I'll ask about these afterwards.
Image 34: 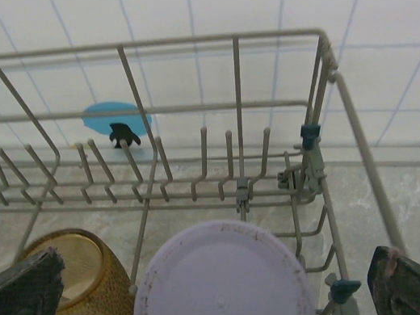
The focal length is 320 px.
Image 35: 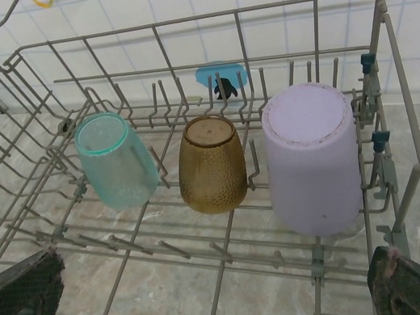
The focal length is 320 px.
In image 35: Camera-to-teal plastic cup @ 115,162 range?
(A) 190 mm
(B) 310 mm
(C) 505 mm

(B) 310 mm

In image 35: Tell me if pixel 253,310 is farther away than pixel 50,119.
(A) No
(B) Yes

(A) No

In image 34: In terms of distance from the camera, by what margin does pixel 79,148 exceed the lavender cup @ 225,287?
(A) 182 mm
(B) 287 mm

(B) 287 mm

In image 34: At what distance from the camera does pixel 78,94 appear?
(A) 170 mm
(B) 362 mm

(B) 362 mm

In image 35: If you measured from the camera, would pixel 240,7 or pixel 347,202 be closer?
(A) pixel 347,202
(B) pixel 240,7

(A) pixel 347,202

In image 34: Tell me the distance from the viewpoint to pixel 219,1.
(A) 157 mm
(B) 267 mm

(B) 267 mm

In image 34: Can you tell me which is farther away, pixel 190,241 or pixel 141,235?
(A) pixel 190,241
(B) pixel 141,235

(B) pixel 141,235

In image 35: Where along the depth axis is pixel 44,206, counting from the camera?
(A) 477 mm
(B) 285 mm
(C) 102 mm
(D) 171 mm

(A) 477 mm

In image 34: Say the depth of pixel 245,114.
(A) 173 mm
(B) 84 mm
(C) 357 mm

(C) 357 mm

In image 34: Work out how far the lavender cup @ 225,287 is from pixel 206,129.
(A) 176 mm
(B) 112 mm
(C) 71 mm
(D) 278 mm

(D) 278 mm

